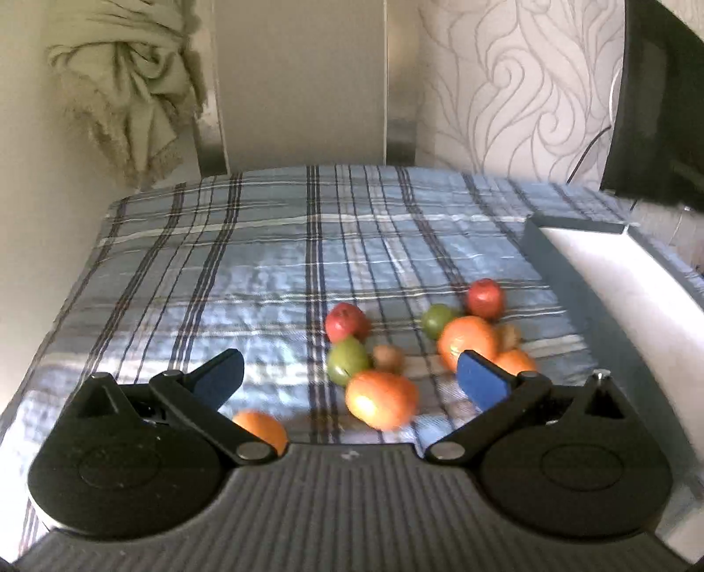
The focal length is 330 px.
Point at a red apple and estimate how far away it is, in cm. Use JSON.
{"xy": [346, 322], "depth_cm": 21.6}
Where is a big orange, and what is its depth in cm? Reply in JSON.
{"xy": [381, 398], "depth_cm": 16.1}
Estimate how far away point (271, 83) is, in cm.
46.6
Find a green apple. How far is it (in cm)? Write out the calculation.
Location: (437, 320)
Edge pixels: (424, 333), (449, 306)
Size in the image = sqrt((449 - 424)^2 + (333 - 306)^2) = 37 px
True size: about 2.6 cm
Distance from the camera = focal length * true size / size in the image = 330 * 2.6 / 37 = 23.2 cm
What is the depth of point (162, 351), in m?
0.220
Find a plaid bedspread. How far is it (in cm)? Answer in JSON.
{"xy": [273, 264], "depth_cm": 31.3}
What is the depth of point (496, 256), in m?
0.320
